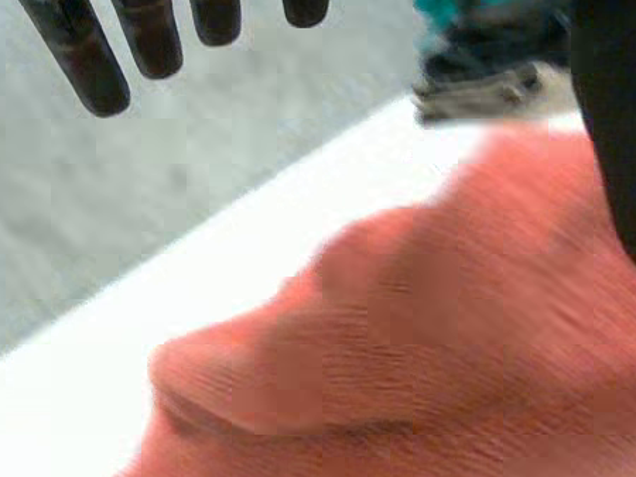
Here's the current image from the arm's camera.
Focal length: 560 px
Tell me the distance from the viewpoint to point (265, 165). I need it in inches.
Estimated at 31.6 in.
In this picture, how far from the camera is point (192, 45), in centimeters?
It's 72.5 cm away.
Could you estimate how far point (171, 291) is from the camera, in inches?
The camera is 21.6 in from point (171, 291).
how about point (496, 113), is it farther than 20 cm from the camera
Yes
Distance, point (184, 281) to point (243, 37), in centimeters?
They're about 38.8 cm apart.
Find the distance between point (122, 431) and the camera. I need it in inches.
It's roughly 13.7 in from the lens.
